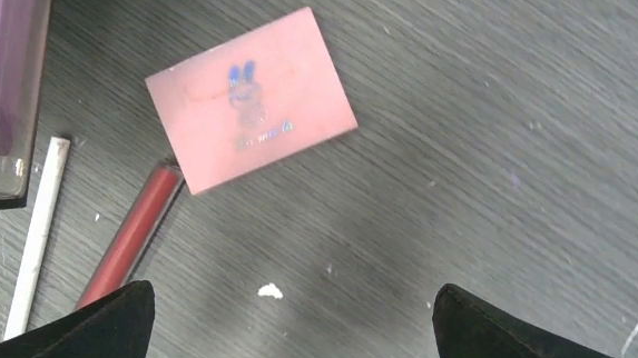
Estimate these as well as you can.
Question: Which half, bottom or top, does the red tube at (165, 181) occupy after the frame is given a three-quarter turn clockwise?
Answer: Bottom.

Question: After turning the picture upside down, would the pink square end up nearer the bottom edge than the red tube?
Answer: Yes.

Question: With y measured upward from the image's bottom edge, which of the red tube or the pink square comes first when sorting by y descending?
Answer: The pink square.

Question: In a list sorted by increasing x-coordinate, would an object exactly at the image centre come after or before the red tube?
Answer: After.

